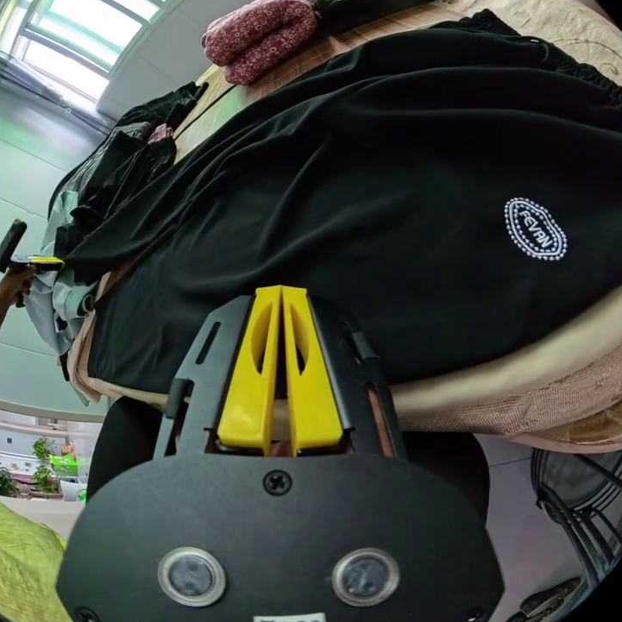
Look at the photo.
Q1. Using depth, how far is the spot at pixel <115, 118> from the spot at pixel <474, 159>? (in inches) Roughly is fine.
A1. ~140 in.

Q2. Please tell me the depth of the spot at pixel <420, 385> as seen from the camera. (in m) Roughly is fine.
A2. ~0.15 m.

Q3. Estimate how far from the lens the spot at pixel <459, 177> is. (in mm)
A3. ~151 mm.

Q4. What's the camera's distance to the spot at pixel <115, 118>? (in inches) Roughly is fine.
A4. ~65 in.

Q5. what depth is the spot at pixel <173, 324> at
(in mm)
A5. ~286 mm.

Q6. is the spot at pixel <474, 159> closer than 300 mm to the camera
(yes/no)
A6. Yes.

